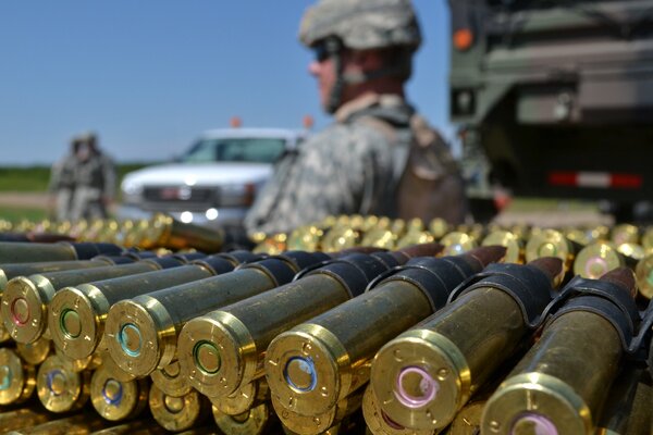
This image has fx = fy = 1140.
gripper aperture needed for the brass casing rim at (434, 365)?
a) 5 cm
b) 1 cm
c) 2 cm
d) 11 cm

c) 2 cm

how far is it the brass cartridge case at (267, 318) to the brass casing rim at (434, 365)
a) 40 cm
b) 5 cm
c) 19 cm
d) 9 cm

b) 5 cm

